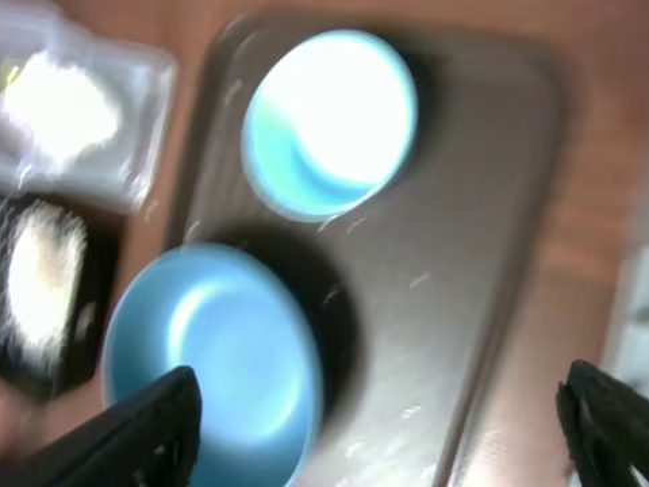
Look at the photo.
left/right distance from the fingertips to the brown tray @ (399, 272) right 0.018 metres
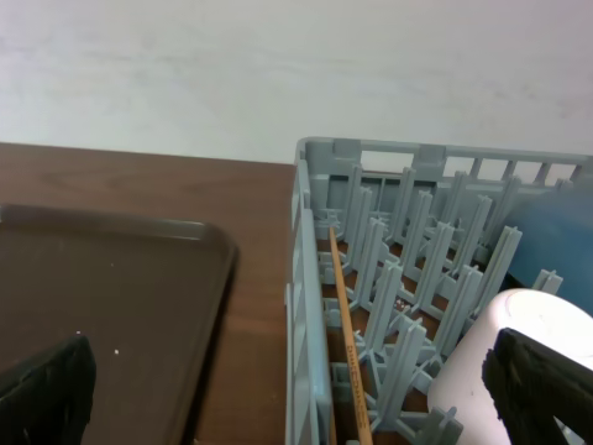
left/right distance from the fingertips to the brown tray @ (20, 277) left 0.239 metres
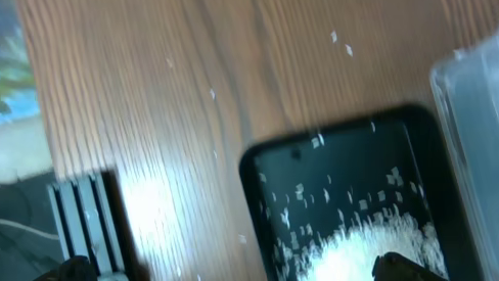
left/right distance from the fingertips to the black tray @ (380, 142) right 0.151 metres
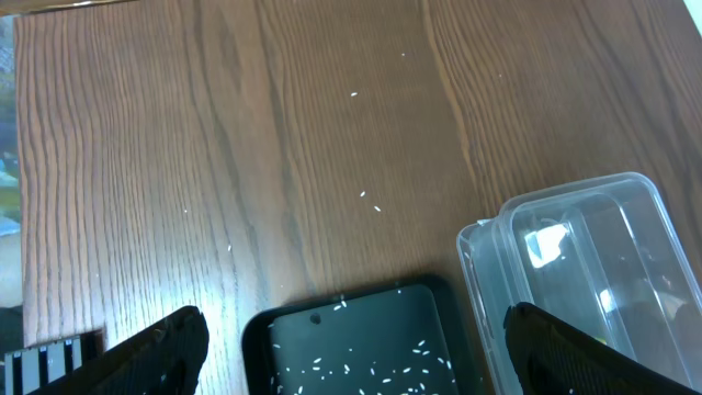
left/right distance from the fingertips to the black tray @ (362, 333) right 0.008 metres
